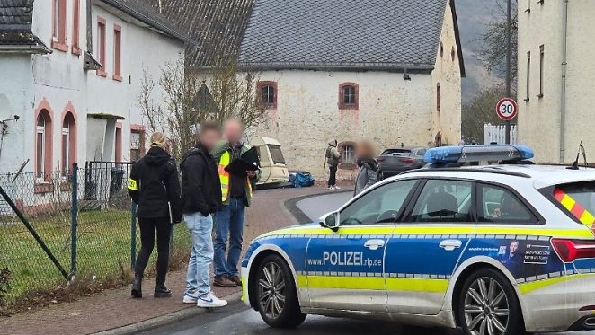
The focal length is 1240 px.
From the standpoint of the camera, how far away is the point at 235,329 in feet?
38.6

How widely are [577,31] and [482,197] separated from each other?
83.0 ft

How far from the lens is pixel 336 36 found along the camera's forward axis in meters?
60.2

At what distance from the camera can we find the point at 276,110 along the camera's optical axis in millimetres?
58699

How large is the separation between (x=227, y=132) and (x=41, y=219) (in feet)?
8.06

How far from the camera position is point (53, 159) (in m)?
29.2

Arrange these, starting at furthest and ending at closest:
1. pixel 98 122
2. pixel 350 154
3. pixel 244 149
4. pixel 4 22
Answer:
1. pixel 350 154
2. pixel 98 122
3. pixel 4 22
4. pixel 244 149

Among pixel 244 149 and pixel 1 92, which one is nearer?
pixel 244 149

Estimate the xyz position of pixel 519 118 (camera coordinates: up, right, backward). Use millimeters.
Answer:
(1640, 7378, -41301)

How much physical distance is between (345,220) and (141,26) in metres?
30.5

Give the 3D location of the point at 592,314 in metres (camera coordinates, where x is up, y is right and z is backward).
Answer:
(-1.07, 2.14, -9.06)

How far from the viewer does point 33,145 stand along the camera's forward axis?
90.7 feet

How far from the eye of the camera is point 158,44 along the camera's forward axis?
42898 mm

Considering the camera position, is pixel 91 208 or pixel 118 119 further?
pixel 118 119

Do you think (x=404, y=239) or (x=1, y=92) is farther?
(x=1, y=92)

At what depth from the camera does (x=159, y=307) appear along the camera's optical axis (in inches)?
512

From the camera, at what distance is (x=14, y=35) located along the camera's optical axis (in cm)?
2674

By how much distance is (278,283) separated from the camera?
11779 millimetres

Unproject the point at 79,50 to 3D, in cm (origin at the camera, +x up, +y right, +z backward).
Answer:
(298, -556, -3138)

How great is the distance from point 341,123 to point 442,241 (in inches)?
1908

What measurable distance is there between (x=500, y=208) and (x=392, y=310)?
1381mm

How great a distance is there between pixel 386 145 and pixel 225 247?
142 ft

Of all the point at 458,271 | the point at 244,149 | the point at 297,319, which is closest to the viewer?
the point at 458,271
